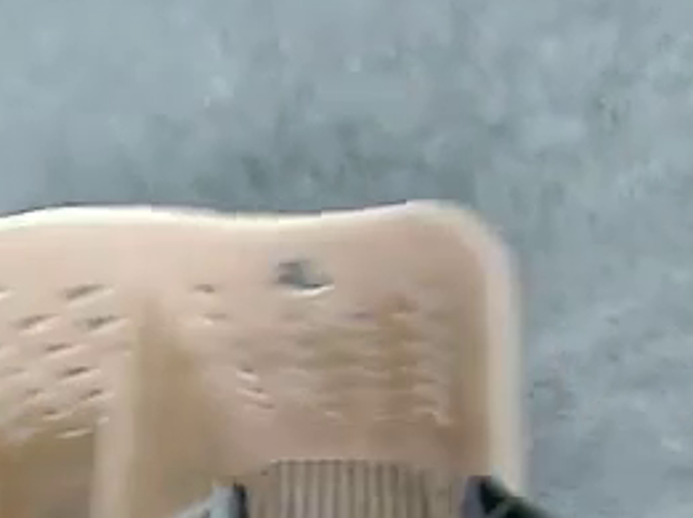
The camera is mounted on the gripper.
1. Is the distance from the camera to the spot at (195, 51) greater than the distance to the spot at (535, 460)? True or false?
true
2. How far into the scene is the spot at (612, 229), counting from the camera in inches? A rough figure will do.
It's 15 inches away.
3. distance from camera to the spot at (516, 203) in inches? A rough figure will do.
Roughly 16 inches.
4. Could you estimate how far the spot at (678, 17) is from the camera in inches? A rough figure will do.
Roughly 17 inches from the viewpoint.
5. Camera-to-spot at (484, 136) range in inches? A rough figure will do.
The camera is 16 inches from the spot at (484, 136).
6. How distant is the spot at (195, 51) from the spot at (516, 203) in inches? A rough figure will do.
It's about 5 inches.
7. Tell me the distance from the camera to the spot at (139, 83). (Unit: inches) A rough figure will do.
That's 16 inches.
